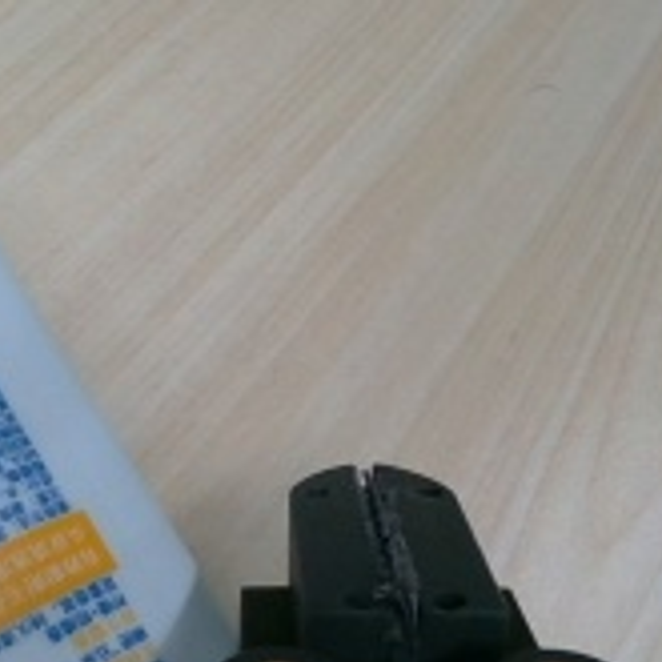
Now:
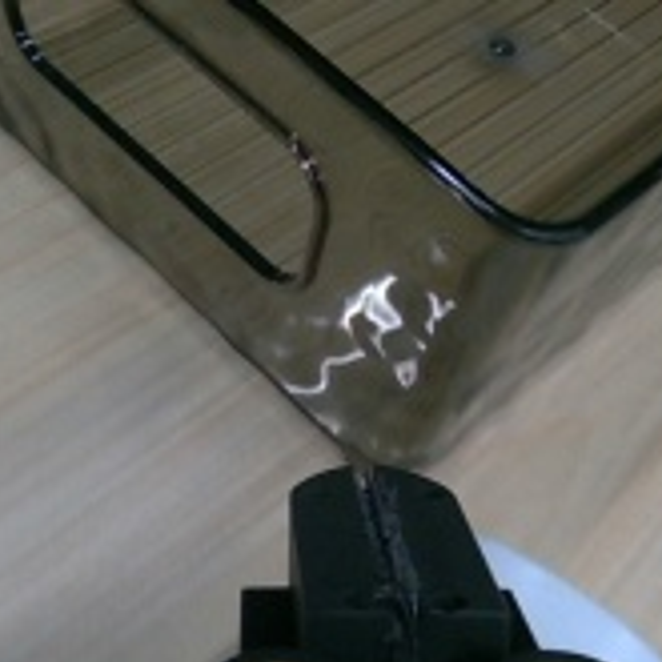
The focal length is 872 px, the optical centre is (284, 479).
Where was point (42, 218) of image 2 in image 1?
out of view
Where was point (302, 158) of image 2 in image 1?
out of view
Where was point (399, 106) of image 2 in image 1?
out of view
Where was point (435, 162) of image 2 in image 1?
out of view
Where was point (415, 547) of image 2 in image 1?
on the gripper
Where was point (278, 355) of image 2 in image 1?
out of view
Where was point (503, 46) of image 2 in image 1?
out of view
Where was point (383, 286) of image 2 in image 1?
out of view
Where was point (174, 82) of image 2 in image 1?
out of view
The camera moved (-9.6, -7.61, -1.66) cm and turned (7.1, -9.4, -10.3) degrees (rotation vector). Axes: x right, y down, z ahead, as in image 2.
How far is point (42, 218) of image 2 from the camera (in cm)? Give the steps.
In image 1: out of view, so can't triangulate
Depth by eye ≈ 19.6 cm
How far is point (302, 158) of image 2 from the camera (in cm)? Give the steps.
In image 1: out of view, so can't triangulate
Depth by eye ≈ 13.3 cm
